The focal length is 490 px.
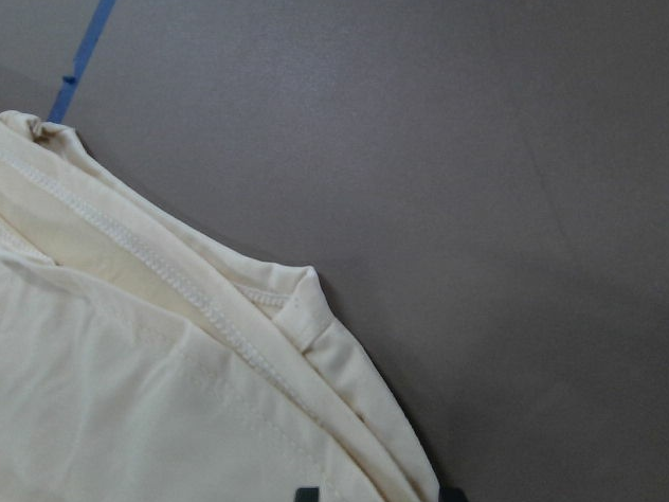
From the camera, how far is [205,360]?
0.633 ft

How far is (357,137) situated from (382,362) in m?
0.086

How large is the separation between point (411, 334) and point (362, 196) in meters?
0.054

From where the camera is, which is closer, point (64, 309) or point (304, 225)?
point (304, 225)

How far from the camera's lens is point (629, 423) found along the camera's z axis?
14.7 centimetres

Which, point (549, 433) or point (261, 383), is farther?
point (261, 383)

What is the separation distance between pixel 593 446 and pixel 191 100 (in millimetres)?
206

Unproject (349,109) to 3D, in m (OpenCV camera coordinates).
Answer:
(0.006, -0.056, 0.193)

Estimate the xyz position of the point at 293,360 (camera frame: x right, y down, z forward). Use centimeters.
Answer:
(-1.5, 4.0, 18.0)

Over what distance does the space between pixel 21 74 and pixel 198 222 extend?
0.149 m

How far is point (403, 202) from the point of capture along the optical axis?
0.180 metres

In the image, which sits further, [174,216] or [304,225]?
[174,216]

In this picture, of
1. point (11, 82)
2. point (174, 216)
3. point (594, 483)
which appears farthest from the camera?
point (11, 82)

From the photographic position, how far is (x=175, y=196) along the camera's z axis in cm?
21.8

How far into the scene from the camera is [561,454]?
152mm

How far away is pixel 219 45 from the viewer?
22.0 centimetres

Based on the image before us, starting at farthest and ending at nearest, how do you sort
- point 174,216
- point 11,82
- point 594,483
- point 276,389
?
1. point 11,82
2. point 174,216
3. point 276,389
4. point 594,483

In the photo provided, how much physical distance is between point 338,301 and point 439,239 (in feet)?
0.145

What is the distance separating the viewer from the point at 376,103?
189mm

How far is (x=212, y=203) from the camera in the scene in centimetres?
21.1

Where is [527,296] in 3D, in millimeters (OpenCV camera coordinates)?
(64, 15, 161)

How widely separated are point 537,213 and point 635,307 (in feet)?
0.135

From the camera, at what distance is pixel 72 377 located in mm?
217
